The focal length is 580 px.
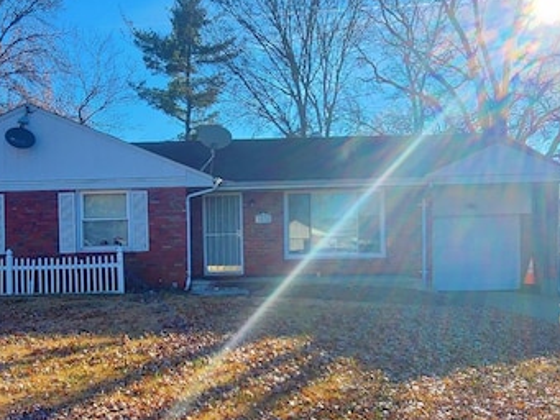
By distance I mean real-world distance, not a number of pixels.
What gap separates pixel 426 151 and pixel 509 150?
3.35 metres

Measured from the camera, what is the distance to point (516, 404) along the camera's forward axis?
553 cm

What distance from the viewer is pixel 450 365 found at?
6961mm

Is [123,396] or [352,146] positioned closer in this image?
[123,396]

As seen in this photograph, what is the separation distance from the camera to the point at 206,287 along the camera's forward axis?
13245 mm

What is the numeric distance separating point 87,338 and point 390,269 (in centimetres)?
876

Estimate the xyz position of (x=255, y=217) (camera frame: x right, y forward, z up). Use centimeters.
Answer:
(-65, 1469, -22)

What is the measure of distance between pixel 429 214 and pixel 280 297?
4.44m

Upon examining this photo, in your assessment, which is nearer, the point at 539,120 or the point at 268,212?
the point at 268,212

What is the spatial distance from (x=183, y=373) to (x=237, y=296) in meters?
5.93

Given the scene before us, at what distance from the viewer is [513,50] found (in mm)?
25748

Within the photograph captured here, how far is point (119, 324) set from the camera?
8839 millimetres

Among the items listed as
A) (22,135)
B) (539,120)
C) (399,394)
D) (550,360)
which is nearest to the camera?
(399,394)

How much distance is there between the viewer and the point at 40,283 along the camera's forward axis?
12.0 metres

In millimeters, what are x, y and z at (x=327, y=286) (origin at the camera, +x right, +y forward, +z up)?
(1080, 13349, -1797)

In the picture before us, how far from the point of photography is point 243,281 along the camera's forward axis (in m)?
14.1

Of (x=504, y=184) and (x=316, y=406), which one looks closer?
(x=316, y=406)

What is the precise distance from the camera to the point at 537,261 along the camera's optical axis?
13.5 metres

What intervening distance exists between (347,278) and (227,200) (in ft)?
12.0

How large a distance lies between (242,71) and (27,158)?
17.5 m

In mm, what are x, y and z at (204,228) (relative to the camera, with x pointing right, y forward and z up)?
(-1980, 14883, -519)

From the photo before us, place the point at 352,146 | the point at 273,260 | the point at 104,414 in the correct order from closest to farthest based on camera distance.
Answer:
the point at 104,414 → the point at 273,260 → the point at 352,146

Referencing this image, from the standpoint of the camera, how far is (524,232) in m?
13.9
